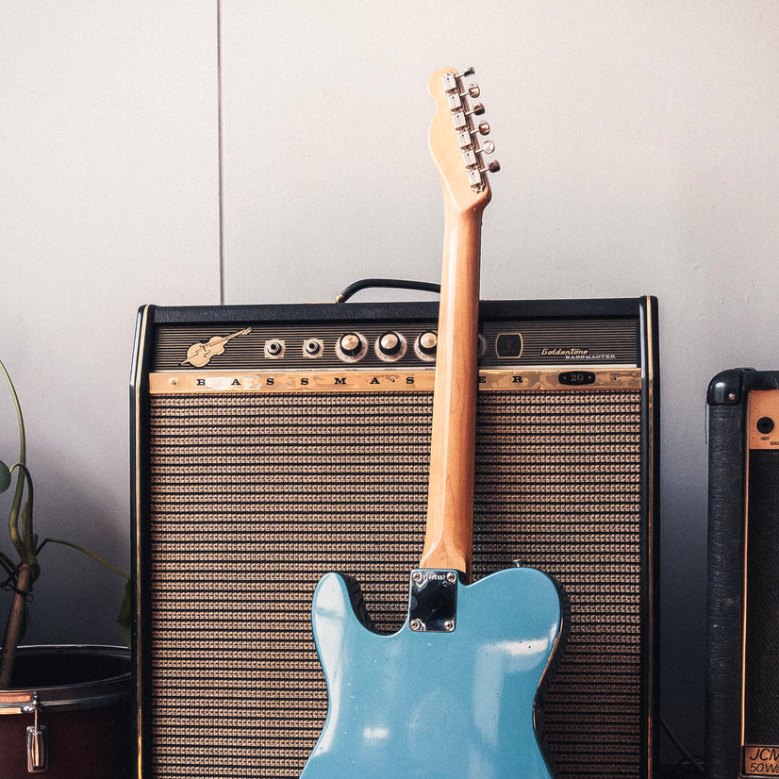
The guitar neck at column 457, row 322 is at a depth of 5 ft.
The z-distance from the camera to the drum used as planter is 5 ft.
The electric guitar has a depth from the camera of 5 ft.
